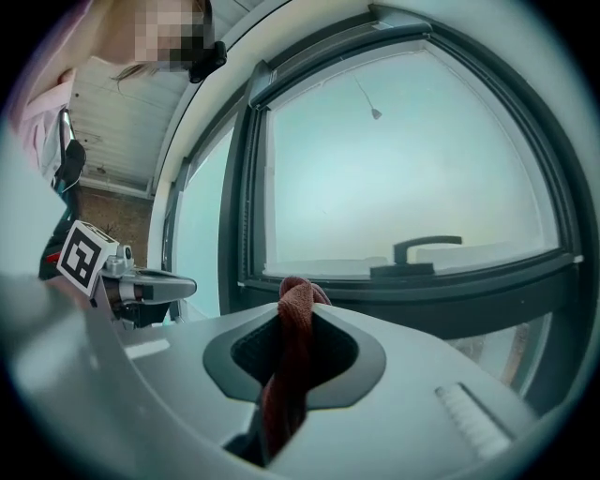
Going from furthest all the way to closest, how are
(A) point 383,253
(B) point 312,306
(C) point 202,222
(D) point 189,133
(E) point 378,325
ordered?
1. (D) point 189,133
2. (C) point 202,222
3. (A) point 383,253
4. (B) point 312,306
5. (E) point 378,325

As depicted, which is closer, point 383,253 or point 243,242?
point 383,253

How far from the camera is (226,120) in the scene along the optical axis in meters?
1.012

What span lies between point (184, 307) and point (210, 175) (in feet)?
4.677

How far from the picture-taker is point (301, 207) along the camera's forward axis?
1.332 feet

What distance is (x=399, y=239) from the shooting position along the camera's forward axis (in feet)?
0.836

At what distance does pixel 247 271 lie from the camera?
1.342ft

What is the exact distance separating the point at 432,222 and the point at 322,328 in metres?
0.297

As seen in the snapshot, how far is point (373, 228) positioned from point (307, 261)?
0.187 meters

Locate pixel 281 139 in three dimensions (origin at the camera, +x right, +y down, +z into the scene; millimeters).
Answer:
(-74, -377, 492)

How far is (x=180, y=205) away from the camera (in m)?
1.563

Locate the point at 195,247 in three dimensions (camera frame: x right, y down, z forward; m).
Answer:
(-0.804, 0.089, 0.940)

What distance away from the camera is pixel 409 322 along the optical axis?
0.578 ft

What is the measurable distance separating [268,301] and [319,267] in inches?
6.31

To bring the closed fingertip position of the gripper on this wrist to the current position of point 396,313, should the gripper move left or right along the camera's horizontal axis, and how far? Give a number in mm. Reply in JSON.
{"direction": "right", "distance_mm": 163}

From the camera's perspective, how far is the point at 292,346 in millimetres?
80

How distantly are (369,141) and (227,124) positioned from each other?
1272 mm

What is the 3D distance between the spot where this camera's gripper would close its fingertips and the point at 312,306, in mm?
24

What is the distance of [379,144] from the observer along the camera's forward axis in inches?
11.42

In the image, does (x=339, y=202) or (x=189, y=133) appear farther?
(x=189, y=133)

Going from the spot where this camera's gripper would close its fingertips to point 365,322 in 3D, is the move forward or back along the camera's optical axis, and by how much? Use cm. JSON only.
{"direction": "back", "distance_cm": 3.6}

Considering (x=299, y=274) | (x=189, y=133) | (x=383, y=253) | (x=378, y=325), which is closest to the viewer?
(x=378, y=325)

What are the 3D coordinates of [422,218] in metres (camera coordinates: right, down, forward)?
(0.243, -0.033, 0.233)

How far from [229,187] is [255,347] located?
499 mm

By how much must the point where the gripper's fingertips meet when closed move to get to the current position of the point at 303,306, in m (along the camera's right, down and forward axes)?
(0.009, -0.008, -0.022)

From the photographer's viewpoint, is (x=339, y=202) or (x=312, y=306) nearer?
(x=312, y=306)

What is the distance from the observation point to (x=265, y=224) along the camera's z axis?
0.482 meters
